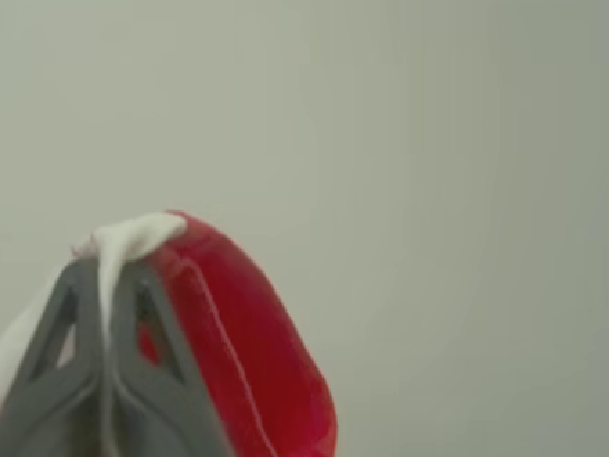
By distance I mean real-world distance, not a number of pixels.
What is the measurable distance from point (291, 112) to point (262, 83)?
0.028 metres

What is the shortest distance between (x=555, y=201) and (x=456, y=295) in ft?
0.274

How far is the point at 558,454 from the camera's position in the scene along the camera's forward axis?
1.625 feet

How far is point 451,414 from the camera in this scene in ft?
1.636

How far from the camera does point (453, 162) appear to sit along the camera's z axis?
471 mm

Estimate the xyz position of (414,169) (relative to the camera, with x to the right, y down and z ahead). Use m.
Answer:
(0.068, -0.038, 0.474)

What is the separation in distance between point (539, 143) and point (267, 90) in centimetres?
17.0

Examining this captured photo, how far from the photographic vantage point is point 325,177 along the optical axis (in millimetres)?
480

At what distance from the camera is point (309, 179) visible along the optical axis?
0.481 meters

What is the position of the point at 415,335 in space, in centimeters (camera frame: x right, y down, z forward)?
(7.1, 7.3, 49.2)

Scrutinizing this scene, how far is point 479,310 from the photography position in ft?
1.588

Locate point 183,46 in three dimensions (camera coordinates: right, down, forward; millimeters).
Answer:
(-81, -123, 455)

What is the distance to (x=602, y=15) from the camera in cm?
45.0

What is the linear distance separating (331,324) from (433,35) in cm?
20.3

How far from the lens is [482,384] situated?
49.2 centimetres

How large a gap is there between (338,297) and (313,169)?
0.090 metres

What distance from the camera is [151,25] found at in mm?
450
